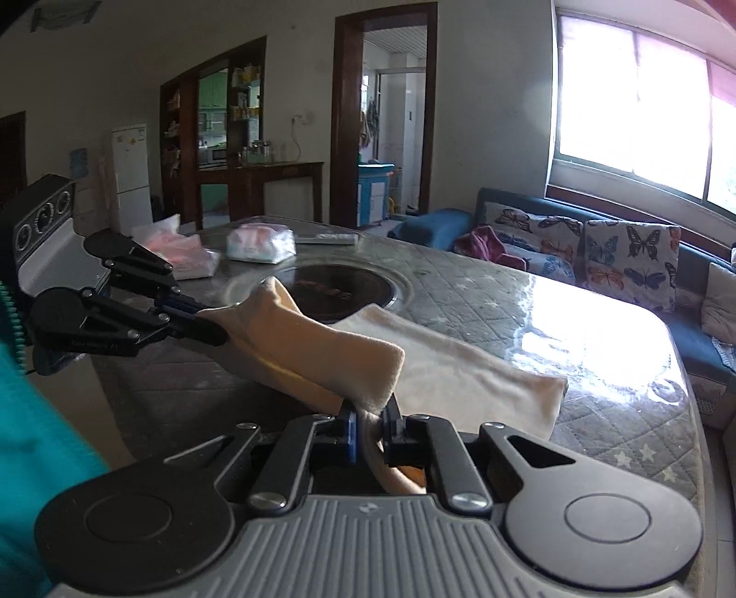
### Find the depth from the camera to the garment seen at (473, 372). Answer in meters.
About 0.362 meters

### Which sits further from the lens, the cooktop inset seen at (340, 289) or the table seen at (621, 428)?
The cooktop inset

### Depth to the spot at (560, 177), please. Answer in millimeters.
About 2214 millimeters

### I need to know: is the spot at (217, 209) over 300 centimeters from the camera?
Yep

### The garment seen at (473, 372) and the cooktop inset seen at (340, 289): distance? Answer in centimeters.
About 29.7 centimeters

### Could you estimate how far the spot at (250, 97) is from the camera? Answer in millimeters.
About 2845 millimeters

